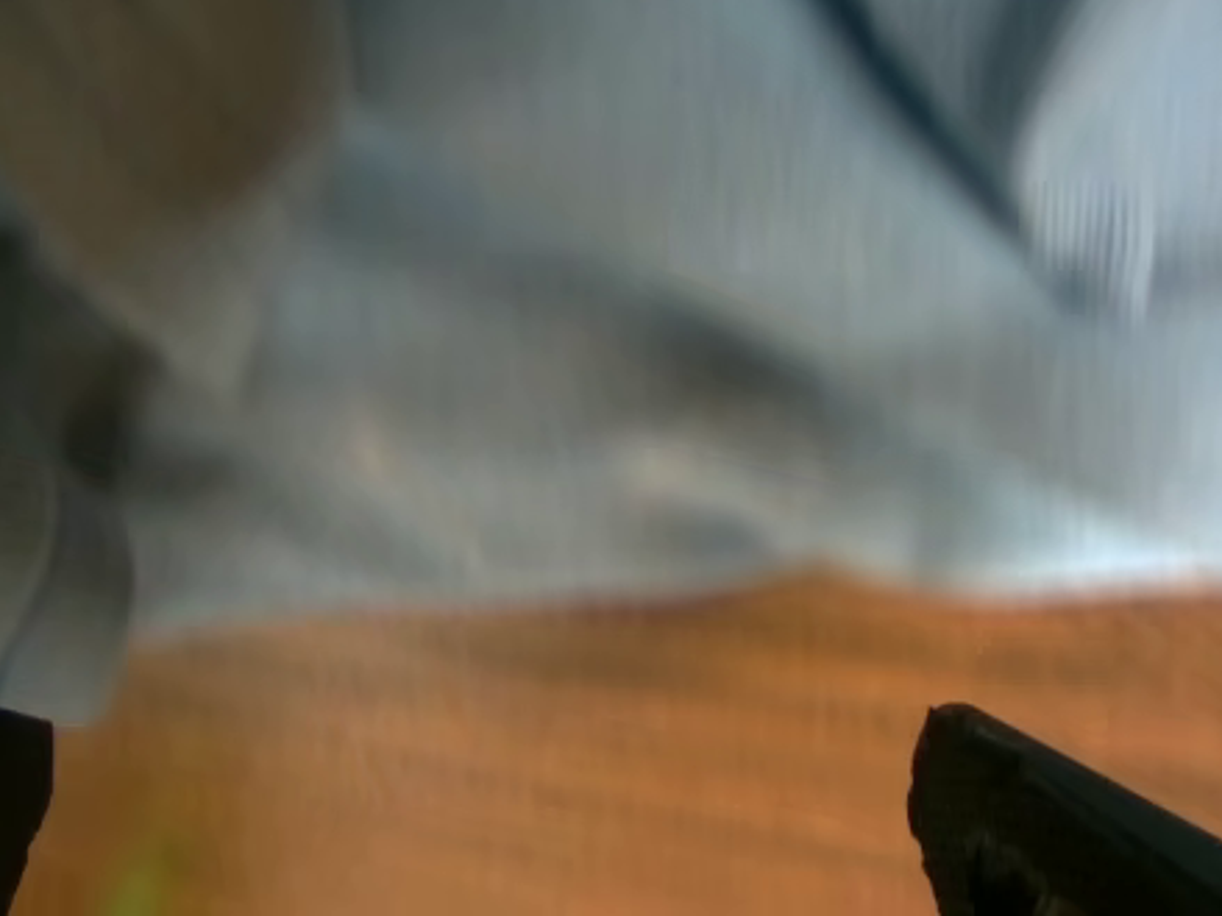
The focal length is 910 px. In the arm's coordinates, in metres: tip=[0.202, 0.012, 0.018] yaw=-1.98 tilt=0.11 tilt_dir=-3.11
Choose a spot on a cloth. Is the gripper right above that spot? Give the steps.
Cloth: at (327, 263)
Spot straight below the gripper: (470, 552)
Gap right in the picture: about -0.016 m
Gap up in the picture: about 0.041 m
Picture right, in the arm's axes = (cos(yaw), sin(yaw)) = (cos(-1.98), sin(-1.98)) = (-0.398, -0.917)
Picture up, in the arm's axes = (-sin(yaw), cos(yaw)) = (0.917, -0.398)
Move = gap right * picture right + gap up * picture up = -0.016 * (-0.398, -0.917) + 0.041 * (0.917, -0.398) = (0.044, -0.002) m
New position = tip + move = (0.202, 0.012) + (0.044, -0.002) = (0.246, 0.010) m
Distance to move = sqrt(0.044^2 + (-0.002)^2) = 0.044 m
Lined up (within 0.02 m)? 0.044 >= 0.02, so no
